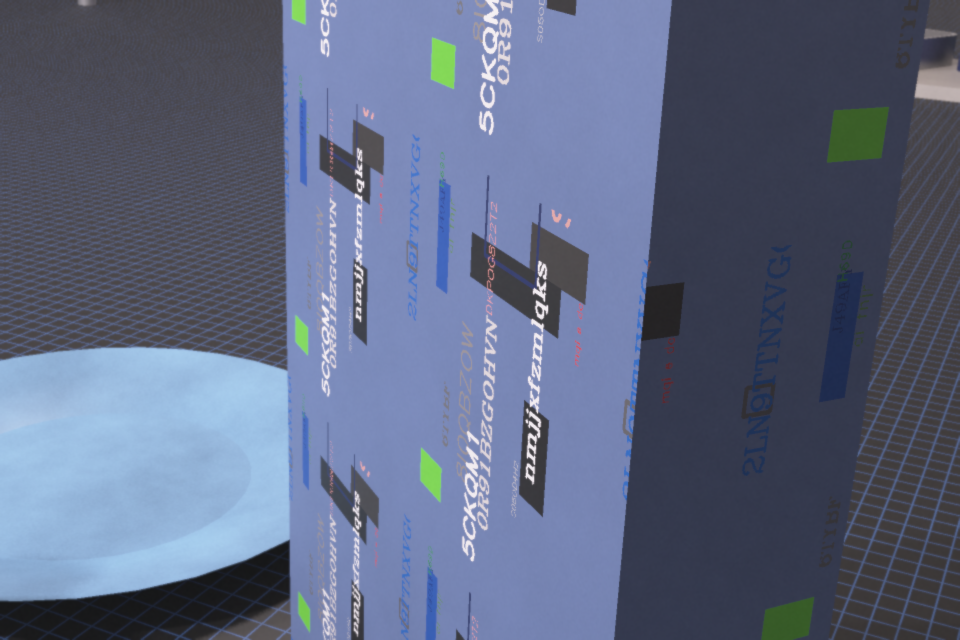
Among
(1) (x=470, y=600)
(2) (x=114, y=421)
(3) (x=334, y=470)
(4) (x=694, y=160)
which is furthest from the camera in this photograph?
(2) (x=114, y=421)

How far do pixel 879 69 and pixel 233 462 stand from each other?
0.416 metres

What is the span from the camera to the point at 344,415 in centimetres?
36.9

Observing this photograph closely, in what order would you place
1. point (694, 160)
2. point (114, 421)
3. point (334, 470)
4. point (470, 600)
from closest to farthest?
point (694, 160), point (470, 600), point (334, 470), point (114, 421)

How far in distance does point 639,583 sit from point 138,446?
1.315 feet

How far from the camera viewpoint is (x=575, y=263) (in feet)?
0.776

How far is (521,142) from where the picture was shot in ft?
0.821

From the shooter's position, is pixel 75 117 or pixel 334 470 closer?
pixel 334 470

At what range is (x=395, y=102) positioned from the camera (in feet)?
1.005

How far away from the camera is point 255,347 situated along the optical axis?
72.3 cm

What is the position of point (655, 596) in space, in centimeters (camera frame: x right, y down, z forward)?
(3.3, 5.2, 24.1)

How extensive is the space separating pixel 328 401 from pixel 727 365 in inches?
6.96

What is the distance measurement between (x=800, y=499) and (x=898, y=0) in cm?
9.5

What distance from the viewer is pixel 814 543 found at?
0.838 feet

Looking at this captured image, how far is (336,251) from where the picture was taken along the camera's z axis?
0.358 metres

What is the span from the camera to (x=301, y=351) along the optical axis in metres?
0.400

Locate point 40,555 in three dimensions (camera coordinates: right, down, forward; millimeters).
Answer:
(-172, 92, 501)

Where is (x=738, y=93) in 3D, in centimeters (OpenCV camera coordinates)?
(4.2, -3.7, 21.1)

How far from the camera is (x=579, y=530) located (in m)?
0.247

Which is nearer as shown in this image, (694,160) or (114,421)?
(694,160)

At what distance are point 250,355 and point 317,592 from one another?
0.313 meters

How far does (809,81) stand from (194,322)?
0.585 meters
